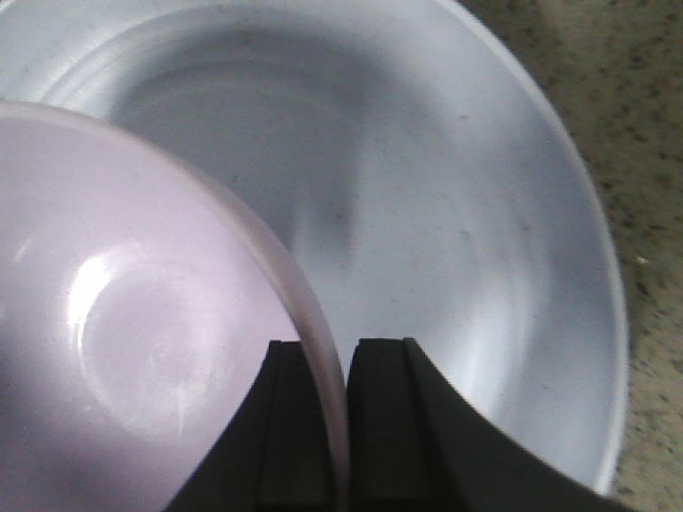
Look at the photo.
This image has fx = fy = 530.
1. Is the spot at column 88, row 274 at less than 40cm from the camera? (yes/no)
yes
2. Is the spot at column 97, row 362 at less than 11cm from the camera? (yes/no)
no
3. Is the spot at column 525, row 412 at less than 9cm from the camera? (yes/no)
no
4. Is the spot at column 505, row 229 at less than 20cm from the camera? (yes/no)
yes
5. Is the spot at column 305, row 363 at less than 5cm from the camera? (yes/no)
no
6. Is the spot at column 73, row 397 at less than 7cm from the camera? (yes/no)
no
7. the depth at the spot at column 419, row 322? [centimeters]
Roughly 16.4cm from the viewpoint.
